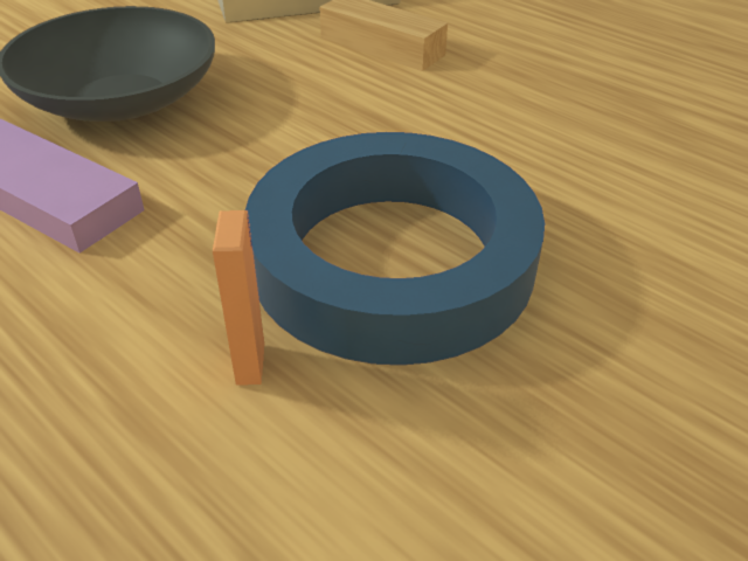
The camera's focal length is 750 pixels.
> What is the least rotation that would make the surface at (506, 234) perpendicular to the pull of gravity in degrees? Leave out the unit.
0
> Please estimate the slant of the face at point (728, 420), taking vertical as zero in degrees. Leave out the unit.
90
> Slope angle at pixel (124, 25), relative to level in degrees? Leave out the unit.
57
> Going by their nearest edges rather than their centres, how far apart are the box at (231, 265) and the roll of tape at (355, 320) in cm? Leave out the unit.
0.9
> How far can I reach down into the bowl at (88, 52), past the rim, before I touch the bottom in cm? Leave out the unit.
2.5
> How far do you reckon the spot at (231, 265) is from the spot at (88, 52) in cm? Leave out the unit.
25.0
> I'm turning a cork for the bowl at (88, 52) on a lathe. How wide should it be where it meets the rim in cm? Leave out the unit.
9.8
